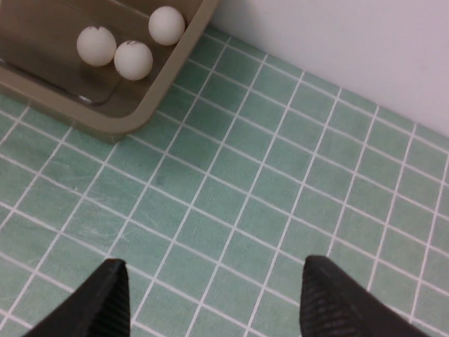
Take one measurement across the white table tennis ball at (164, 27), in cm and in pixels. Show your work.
True span ≈ 3.9 cm
Endpoints: (158, 42), (174, 8)
Span in pixels = √((174 − 158)² + (42 − 8)²) = 38 px
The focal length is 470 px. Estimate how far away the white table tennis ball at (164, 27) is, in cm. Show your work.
Depth = focal length × true span / span in pixels = 470 × 3.9 / 38 = 48.2 cm
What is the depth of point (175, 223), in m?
0.45
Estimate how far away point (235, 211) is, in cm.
46.8
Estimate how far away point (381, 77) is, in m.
0.52
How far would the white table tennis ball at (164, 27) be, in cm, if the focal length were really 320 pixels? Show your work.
Depth = focal length × true span / span in pixels = 320 × 3.9 / 38 = 32.8 cm
